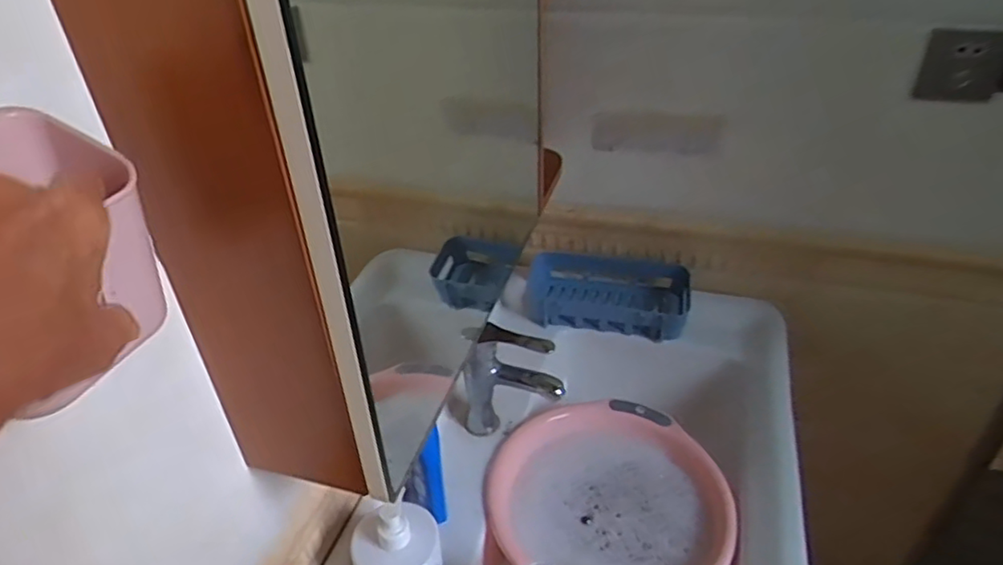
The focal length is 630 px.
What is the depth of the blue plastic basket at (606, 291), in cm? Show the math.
Opposite edges: (526, 283), (690, 306)
True span ≈ 29.7 cm
Span in the image = √((690 - 526)² + (306 - 283)²) = 166 px
Depth = focal length · true span / span in the image = 630 · 29.7 / 166 = 112.7 cm
